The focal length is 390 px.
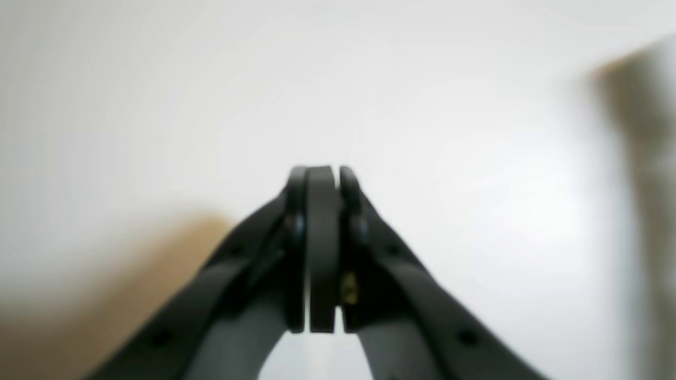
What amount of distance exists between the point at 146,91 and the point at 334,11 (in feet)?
0.318

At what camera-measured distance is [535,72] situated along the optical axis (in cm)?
18.0

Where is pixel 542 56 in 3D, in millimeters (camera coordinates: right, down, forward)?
(89, -58, 180)

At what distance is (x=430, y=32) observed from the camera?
18.4 cm

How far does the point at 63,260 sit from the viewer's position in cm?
18.1

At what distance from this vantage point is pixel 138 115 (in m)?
0.187

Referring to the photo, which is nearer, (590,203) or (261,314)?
(261,314)

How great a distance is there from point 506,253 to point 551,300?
27 millimetres

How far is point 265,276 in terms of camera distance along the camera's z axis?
0.084 meters

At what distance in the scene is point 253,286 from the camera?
8.0cm

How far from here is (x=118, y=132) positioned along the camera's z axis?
186mm

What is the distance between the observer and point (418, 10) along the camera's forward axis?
0.185 m

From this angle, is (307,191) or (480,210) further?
(480,210)

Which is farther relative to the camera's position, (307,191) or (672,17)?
(672,17)

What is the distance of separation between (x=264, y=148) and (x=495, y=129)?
103 mm

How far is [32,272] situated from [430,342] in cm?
20.2

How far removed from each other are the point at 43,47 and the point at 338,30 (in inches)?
5.85

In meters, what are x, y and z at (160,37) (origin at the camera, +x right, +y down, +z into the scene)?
(-0.087, -0.074, 0.191)

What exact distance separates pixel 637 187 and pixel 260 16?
0.184m

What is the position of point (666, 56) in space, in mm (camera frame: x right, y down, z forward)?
(141, -57, 178)

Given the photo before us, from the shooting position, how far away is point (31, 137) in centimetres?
18.9
